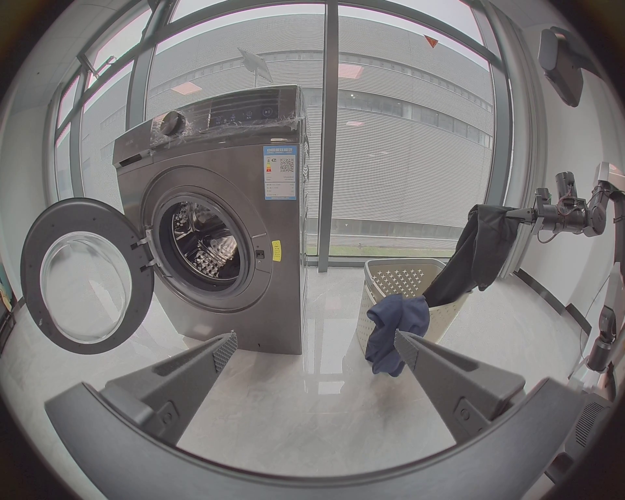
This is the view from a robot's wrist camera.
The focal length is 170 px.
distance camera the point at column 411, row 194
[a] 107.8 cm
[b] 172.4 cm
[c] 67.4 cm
[a]
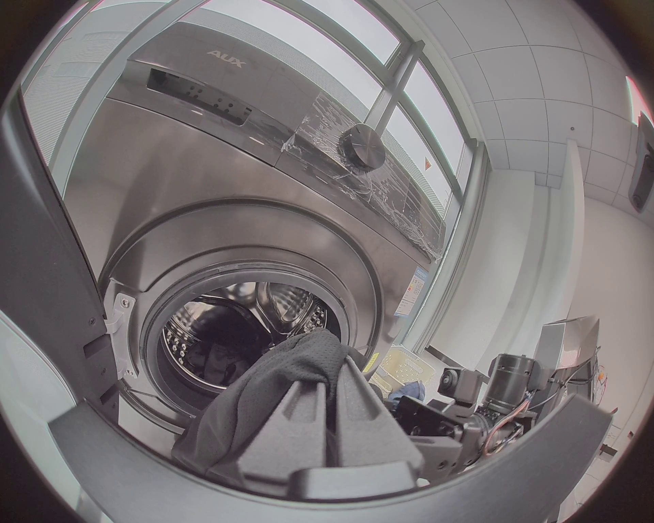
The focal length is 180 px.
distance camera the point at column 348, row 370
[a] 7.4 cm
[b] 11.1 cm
[a]
